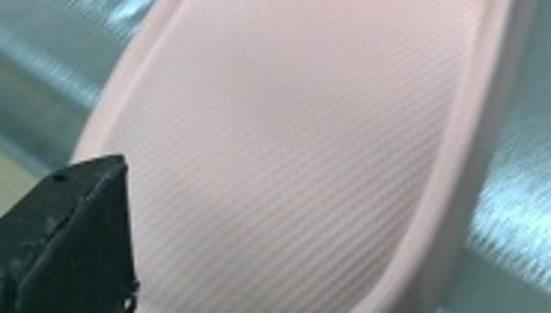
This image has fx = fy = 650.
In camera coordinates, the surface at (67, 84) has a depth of 19.0 centimeters.
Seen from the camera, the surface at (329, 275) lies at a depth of 16.1 centimeters.
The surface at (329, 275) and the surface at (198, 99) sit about 6.4 centimeters from each other.
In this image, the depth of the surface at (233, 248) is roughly 16.6 centimeters.
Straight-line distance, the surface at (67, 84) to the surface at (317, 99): 7.2 centimeters.
